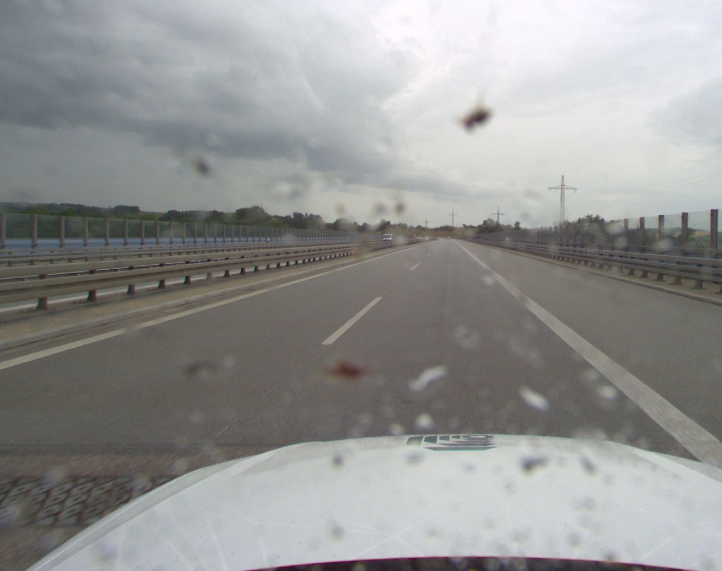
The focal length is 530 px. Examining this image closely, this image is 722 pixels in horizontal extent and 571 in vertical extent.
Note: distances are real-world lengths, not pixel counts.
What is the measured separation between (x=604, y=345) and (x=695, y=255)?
343 inches

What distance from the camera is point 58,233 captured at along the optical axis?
3307cm

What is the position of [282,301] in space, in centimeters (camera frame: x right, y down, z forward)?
(-174, 33, 1315)

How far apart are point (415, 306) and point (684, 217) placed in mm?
10870

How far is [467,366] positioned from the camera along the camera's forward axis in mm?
6178

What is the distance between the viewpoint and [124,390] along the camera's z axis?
19.5ft

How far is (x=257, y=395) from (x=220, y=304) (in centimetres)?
795

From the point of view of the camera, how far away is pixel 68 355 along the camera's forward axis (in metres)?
7.86

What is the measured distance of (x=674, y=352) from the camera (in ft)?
20.8

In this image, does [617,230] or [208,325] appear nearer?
[208,325]

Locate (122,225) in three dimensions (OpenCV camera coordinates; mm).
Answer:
(-15669, -4150, 38862)

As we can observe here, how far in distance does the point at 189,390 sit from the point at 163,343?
2792 millimetres

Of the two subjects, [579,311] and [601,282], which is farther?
[601,282]

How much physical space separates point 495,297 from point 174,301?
7.39m

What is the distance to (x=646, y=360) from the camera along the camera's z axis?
6.00 metres

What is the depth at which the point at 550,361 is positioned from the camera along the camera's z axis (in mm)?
6198

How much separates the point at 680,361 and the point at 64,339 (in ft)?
28.5

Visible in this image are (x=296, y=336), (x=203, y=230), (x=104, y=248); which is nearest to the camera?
(x=296, y=336)

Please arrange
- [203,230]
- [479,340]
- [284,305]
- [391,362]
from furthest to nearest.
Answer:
[203,230] → [284,305] → [479,340] → [391,362]

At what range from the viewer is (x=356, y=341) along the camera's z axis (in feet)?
26.0

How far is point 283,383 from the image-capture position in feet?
19.0

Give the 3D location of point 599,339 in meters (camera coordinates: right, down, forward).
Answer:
(3.43, 0.77, 7.32)

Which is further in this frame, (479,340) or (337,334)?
(337,334)
